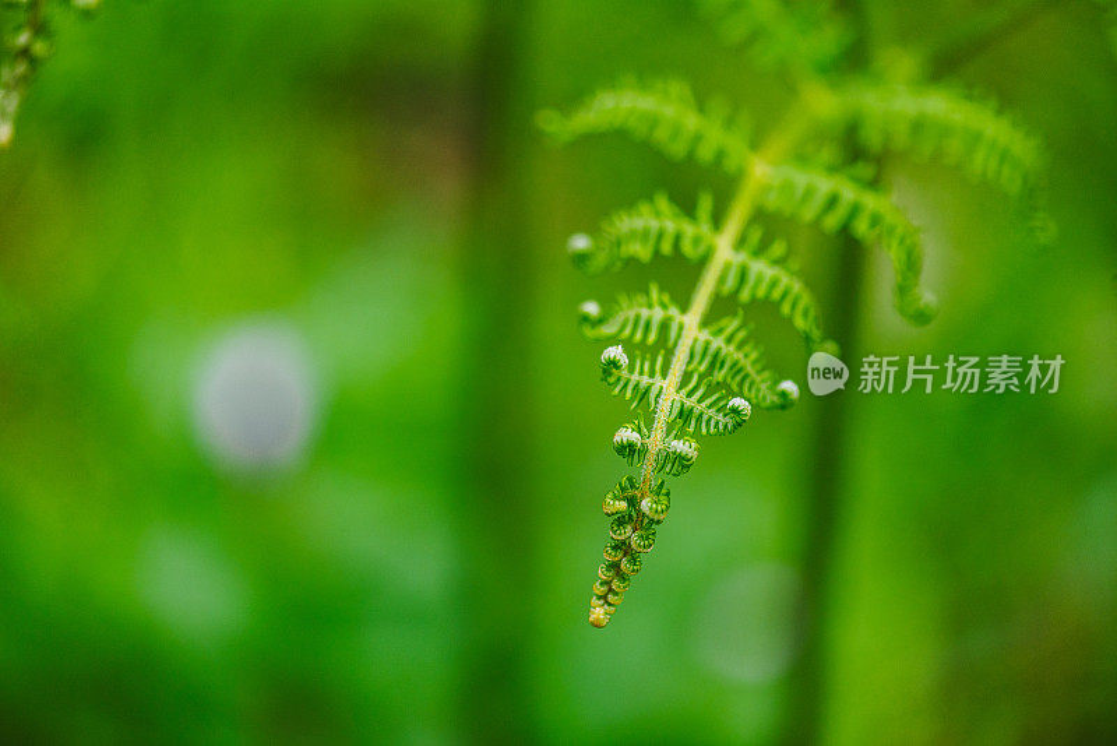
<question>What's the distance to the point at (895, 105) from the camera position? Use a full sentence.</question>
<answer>The distance between the lens and the point at (895, 105) is 15.4 centimeters.</answer>
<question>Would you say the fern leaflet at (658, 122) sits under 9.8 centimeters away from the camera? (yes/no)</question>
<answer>no</answer>
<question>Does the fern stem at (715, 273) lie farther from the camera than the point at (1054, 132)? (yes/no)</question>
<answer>no</answer>
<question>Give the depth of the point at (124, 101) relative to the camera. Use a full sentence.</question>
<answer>Relative to the camera, the point at (124, 101) sits at a depth of 22.9 centimeters.</answer>
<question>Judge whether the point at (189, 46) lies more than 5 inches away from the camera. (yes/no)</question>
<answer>yes</answer>
